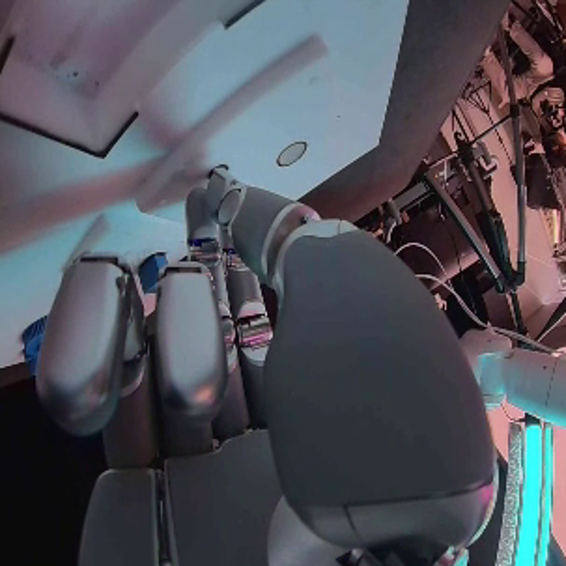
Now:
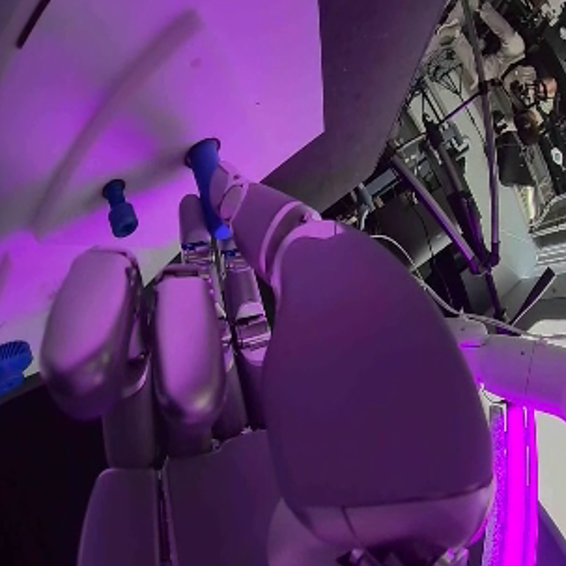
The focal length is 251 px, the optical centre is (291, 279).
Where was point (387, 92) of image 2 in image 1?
[432, 113]
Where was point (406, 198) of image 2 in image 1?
[433, 214]
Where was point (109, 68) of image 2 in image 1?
[252, 67]
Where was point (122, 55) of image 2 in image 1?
[264, 59]
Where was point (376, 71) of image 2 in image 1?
[427, 96]
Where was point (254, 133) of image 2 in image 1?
[330, 142]
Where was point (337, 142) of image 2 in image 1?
[383, 157]
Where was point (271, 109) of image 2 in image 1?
[347, 123]
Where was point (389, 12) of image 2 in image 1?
[445, 49]
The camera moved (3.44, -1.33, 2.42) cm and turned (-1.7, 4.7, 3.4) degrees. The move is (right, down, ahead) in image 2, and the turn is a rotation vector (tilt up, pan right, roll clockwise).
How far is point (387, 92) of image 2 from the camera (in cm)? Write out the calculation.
In image 1: (432, 113)
Lens distortion: too large to triangulate
Estimated depth ≈ 22.7 cm
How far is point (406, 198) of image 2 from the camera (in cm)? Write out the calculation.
In image 1: (433, 214)
Lens distortion: too large to triangulate
Estimated depth ≈ 141.2 cm
